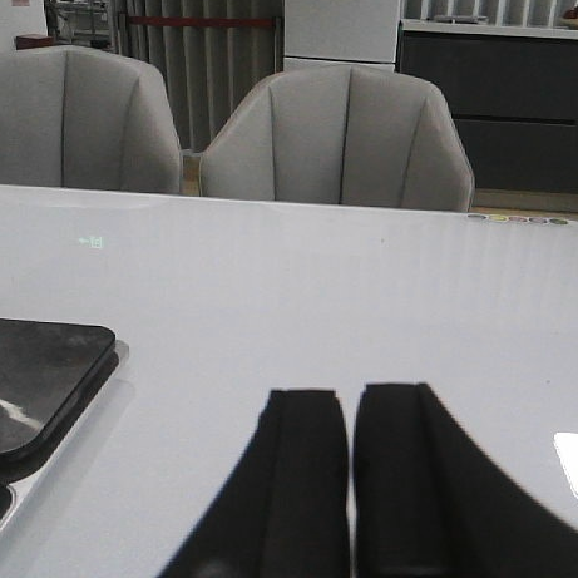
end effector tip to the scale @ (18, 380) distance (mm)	343
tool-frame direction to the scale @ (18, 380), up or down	down
